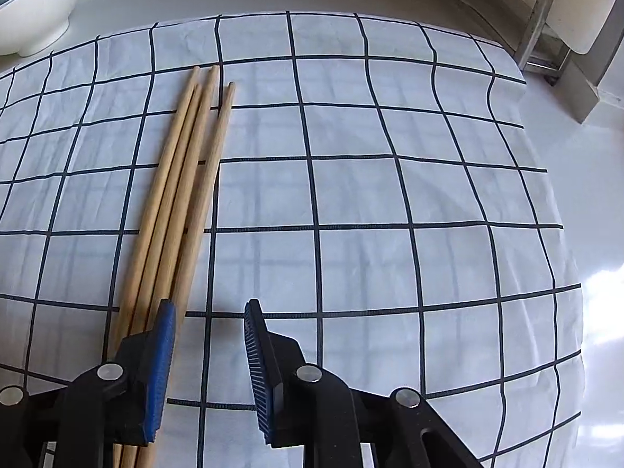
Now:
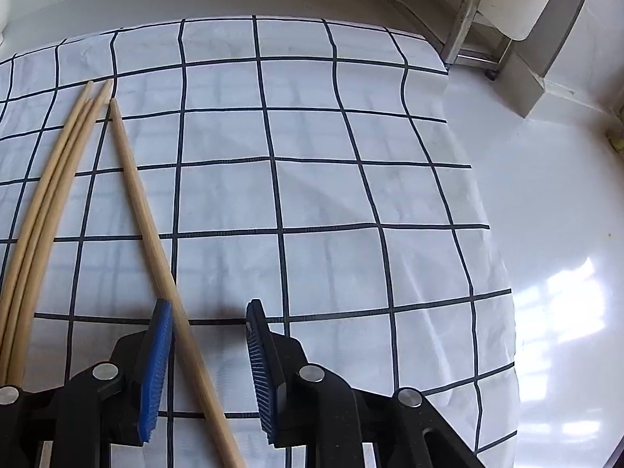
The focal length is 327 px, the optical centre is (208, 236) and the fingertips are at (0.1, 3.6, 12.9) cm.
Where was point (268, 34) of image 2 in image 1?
[373, 33]
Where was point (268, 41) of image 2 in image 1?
[375, 41]
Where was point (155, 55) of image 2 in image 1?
[262, 45]
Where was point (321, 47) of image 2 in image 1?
[422, 51]
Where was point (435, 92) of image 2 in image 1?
[513, 99]
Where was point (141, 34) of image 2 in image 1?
[246, 23]
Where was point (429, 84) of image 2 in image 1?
[509, 92]
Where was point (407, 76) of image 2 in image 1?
[493, 83]
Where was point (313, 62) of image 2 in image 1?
[414, 64]
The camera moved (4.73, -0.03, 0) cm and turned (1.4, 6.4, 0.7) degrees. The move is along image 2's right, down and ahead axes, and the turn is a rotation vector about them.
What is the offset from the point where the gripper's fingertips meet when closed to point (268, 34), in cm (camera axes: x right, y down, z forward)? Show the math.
Match in image 1: (373, 33)
Lens distortion: too large to triangulate
Depth ≈ 17.1 cm
Right of the camera ≈ 3.7 cm
Down from the camera ≈ -12.5 cm
Offset = (right, down, depth) - fingertips = (3.7, -12.5, 17.1) - (0.1, 3.6, 12.9) = (3.6, -16.1, 4.2) cm
Between the fingers? no
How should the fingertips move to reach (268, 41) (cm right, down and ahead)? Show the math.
Match in image 1: (375, 41)
Lens distortion: too large to triangulate
Depth ≈ 17.1 cm
Right of the camera ≈ 3.6 cm
Down from the camera ≈ -11.9 cm
Offset = (right, down, depth) - fingertips = (3.6, -11.9, 17.1) - (0.1, 3.6, 12.9) = (3.5, -15.5, 4.2) cm
Between the fingers? no
